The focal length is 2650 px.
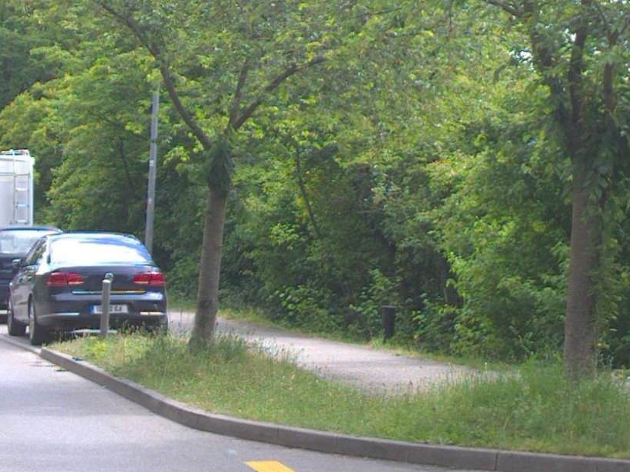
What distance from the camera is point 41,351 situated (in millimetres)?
33400

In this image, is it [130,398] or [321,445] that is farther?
[130,398]

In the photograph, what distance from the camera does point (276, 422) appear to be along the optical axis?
20.2 meters

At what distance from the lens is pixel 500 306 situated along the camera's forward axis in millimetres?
30347

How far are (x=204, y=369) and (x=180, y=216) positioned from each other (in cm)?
2699

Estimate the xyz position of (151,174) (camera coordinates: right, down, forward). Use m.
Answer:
(-3.45, -1.28, 55.80)

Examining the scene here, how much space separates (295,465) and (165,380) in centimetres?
693

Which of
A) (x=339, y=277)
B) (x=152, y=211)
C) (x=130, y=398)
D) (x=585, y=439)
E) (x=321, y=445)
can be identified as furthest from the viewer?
(x=152, y=211)

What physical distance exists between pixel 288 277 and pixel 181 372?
19290mm

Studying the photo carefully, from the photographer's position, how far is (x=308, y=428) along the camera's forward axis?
64.8ft

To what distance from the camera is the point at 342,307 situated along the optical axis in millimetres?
41789

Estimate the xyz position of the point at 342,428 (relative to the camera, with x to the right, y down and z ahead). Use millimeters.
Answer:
(201, 1413, 19532)

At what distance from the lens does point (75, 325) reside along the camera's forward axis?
112 feet

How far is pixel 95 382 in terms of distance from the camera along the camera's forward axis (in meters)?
27.2

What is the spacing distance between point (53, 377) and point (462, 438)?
10.5 meters

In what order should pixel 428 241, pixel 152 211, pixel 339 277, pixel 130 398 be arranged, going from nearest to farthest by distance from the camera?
pixel 130 398 → pixel 428 241 → pixel 339 277 → pixel 152 211

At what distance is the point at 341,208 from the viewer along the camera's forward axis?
40440 mm

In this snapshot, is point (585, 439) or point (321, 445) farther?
point (321, 445)

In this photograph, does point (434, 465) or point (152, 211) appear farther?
point (152, 211)

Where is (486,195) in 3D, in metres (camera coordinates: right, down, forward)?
(1.97, -0.46, 30.77)

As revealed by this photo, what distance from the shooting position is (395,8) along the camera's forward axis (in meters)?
20.6

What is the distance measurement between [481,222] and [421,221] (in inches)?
102

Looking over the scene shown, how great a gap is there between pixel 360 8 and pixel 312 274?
24262 mm
